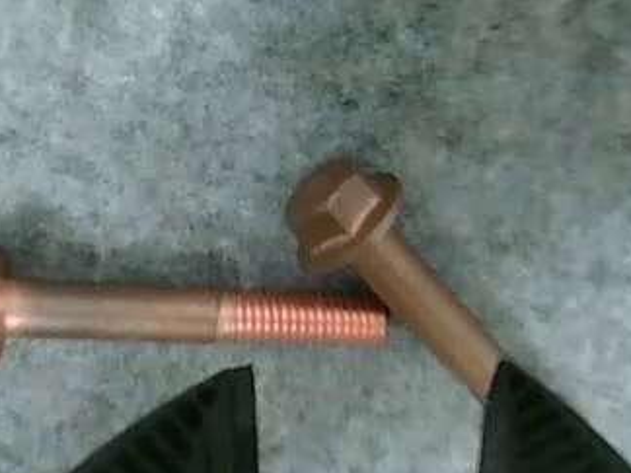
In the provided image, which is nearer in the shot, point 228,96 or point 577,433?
point 577,433

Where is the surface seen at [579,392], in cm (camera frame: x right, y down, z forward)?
(5.0, 3.0, 16.7)

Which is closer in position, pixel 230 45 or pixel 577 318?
pixel 230 45

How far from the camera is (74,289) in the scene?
0.473 feet

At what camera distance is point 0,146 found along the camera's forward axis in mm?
144

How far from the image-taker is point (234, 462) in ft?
0.375

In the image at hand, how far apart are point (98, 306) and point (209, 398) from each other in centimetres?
3.5

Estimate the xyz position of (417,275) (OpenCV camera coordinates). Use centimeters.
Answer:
(1.7, 0.6, 14.5)

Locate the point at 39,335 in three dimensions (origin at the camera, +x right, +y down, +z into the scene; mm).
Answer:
(-46, 16, 145)

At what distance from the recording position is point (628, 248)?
0.512ft

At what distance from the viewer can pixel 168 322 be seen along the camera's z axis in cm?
14.6

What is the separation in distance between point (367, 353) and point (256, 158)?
4.2cm

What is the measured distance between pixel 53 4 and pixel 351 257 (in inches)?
2.39

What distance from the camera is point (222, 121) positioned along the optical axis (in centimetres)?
14.4

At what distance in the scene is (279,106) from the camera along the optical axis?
0.143 m

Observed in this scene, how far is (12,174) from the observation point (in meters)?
0.146

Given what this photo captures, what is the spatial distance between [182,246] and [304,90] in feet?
0.113

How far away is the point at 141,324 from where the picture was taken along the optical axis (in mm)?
145

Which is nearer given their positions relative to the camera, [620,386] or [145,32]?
[145,32]

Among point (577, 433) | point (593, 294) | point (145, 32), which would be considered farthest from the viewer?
point (593, 294)

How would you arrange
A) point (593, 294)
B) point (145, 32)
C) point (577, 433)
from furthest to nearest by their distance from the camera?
point (593, 294) > point (145, 32) > point (577, 433)

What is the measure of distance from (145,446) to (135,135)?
0.056 meters
